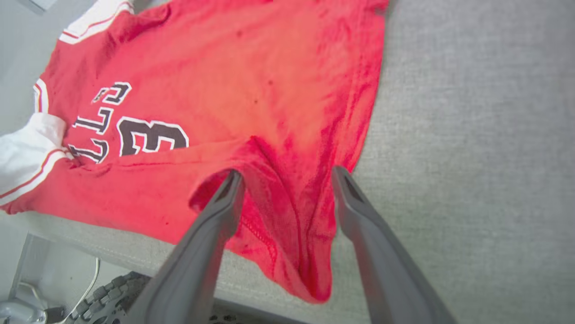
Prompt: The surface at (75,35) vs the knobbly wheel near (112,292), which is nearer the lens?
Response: the surface at (75,35)

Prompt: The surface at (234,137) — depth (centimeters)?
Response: 16.4 centimeters

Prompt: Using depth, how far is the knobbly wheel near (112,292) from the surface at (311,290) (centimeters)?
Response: 49.2 centimeters

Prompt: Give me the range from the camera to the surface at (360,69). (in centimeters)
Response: 14.2 centimeters

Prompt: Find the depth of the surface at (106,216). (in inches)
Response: 7.8 inches

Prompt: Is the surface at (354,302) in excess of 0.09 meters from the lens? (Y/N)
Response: Y

